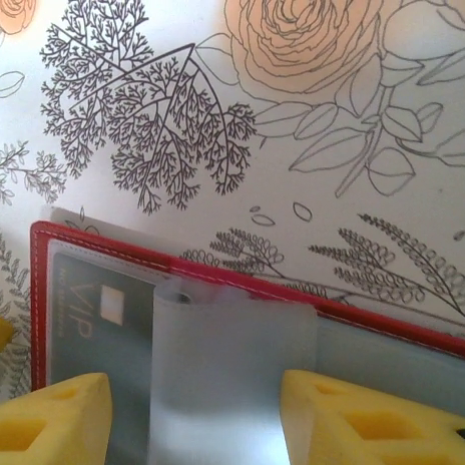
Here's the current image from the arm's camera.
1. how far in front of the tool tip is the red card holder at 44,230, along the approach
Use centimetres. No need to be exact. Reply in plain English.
The along-axis distance from the fingertips to the red card holder at 44,230 works out to 6 cm.
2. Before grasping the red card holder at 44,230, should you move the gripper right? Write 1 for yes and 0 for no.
0
